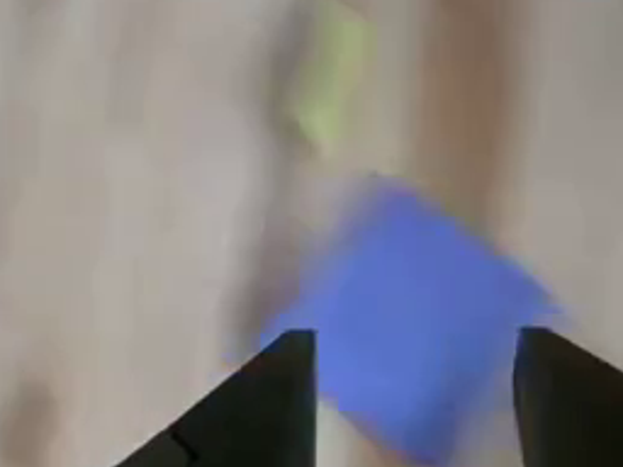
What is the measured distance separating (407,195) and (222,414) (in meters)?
0.20

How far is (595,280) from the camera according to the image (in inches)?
10.64

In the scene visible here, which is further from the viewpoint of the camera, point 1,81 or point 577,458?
point 1,81

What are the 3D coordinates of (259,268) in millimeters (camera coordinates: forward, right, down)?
(277, -18, 12)

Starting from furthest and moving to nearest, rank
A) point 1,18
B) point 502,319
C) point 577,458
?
1. point 1,18
2. point 502,319
3. point 577,458

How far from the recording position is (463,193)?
27.7 cm

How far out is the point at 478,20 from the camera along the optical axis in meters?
0.28

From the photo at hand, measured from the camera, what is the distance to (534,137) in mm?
278

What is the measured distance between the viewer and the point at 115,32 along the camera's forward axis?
0.29 m

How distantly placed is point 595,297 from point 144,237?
15.9cm

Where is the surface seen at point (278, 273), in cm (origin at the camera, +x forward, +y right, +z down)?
(27.7, -1.1, 1.4)

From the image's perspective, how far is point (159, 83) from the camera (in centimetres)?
28.8

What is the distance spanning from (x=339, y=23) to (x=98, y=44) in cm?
8.8

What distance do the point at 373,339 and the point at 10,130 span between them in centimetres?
15.0

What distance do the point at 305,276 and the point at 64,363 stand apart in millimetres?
89

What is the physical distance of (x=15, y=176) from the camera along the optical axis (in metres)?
0.29

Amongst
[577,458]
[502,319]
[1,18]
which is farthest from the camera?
[1,18]

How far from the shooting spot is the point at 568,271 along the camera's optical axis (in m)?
0.27

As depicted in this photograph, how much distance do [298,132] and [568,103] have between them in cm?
9.7

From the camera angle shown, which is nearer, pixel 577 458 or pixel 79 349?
pixel 577 458

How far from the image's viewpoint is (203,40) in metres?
0.29

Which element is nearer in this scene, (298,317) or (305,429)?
(305,429)

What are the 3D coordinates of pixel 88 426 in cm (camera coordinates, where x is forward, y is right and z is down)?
(27.5, -7.6, 6.6)
